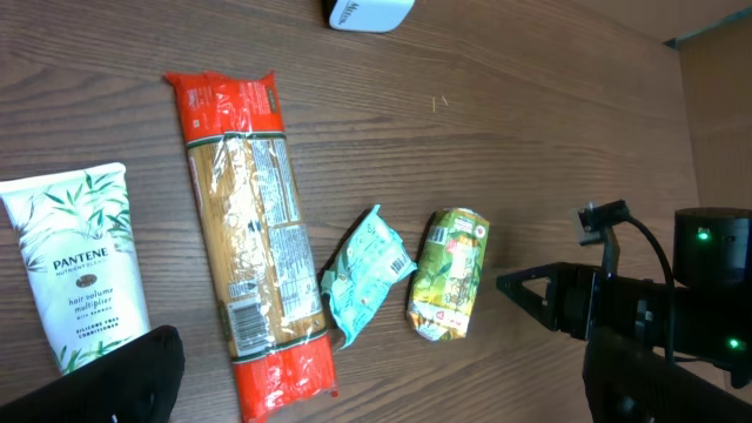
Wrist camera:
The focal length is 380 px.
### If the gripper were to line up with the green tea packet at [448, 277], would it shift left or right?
Right

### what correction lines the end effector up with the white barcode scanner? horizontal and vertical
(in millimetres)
Left: 13 mm / up: 80 mm

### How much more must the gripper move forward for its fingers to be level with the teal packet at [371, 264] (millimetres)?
243 mm

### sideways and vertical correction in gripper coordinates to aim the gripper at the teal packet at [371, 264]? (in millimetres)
Left: 5 mm / down: 139 mm

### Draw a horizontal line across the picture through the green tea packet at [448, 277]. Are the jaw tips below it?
Yes

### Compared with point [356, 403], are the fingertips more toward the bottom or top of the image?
Top

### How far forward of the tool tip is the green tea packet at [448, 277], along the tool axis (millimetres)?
254 mm

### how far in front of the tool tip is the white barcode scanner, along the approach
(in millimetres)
385 mm

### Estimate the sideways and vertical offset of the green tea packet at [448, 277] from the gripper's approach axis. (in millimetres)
Right: 74 mm / down: 162 mm

